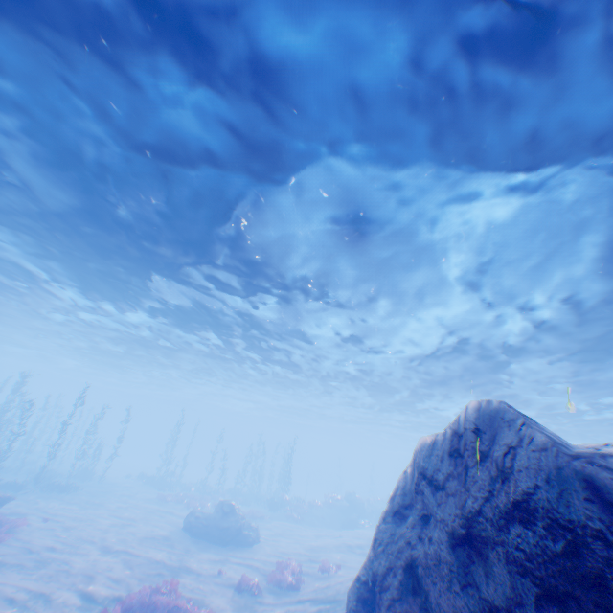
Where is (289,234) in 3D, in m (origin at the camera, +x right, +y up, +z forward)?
(-0.61, 2.64, 11.18)

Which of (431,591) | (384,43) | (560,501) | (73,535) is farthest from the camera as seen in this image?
(73,535)

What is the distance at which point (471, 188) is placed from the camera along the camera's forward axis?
8.17 m

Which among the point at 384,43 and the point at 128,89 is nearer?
the point at 384,43

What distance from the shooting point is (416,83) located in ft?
20.6

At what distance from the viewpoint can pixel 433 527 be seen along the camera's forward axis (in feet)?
16.0

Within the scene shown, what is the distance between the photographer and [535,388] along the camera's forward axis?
68.1 ft

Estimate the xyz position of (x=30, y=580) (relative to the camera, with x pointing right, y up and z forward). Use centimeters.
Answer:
(-996, -989, 1105)

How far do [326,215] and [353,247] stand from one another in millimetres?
1820

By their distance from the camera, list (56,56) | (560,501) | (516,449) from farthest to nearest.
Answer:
(56,56)
(516,449)
(560,501)

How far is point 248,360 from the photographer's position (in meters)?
27.8

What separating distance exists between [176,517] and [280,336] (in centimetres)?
1674

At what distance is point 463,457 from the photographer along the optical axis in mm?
4969

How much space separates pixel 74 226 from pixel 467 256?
1598cm

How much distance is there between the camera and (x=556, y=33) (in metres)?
5.24

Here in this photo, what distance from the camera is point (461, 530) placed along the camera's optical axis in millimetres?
4242

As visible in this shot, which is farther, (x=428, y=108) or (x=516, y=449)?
(x=428, y=108)

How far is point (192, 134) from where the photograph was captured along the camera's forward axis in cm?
826

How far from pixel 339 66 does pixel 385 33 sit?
3.27 ft

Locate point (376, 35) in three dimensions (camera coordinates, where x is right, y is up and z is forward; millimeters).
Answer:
(1311, 5038, 5707)

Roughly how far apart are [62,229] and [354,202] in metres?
13.1

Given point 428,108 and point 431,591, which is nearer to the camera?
point 431,591

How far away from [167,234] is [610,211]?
47.3 ft
